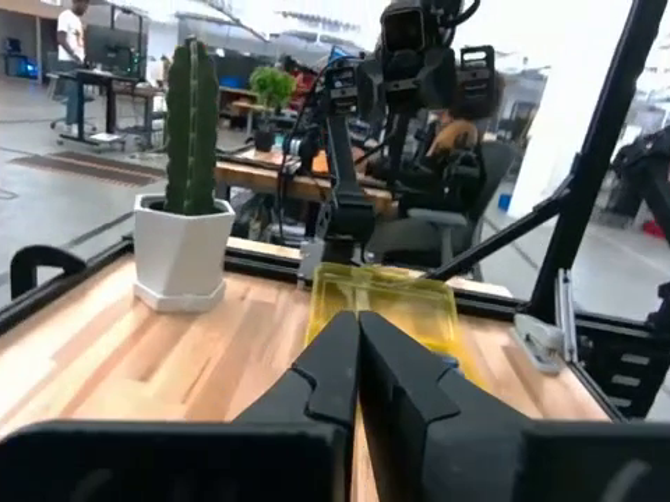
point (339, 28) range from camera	5.09 meters.
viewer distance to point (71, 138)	5.40 meters.
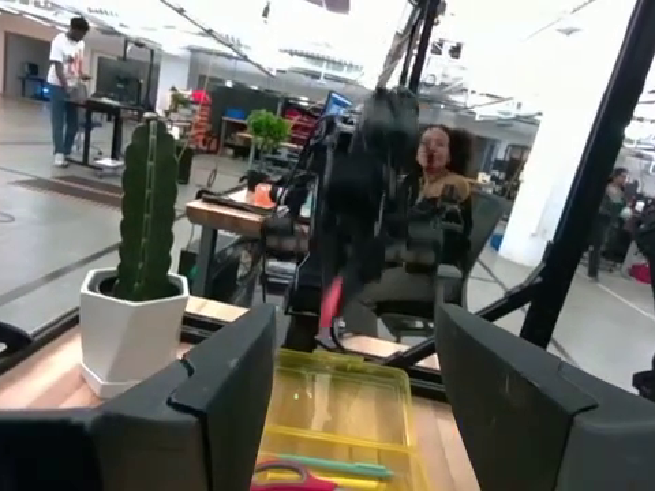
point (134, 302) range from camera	0.57 meters.
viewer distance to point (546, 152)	5.04 meters.
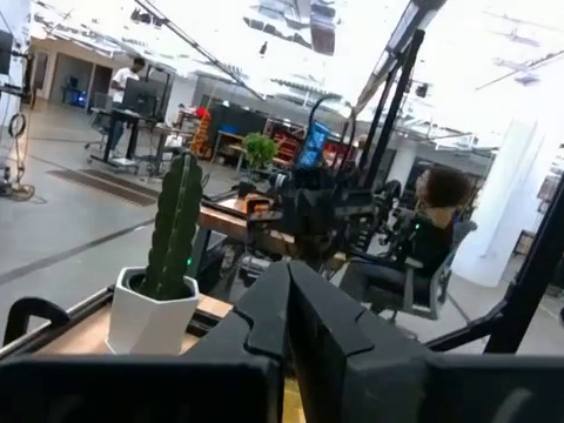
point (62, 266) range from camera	2.68 meters.
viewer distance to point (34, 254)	2.71 meters.
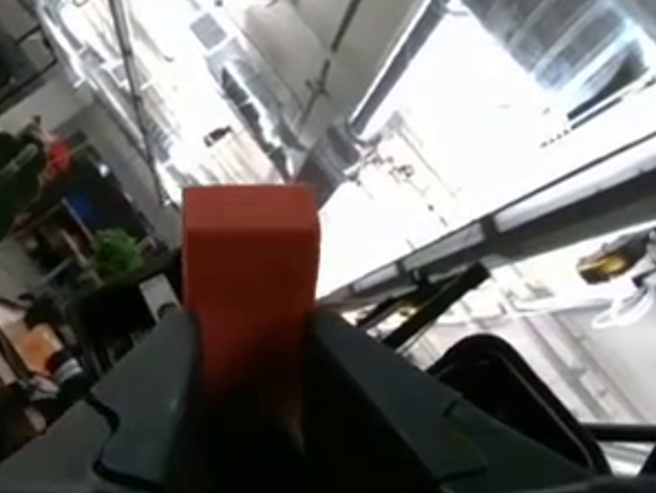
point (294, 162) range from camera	5.55 meters.
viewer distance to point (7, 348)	1.69 meters.
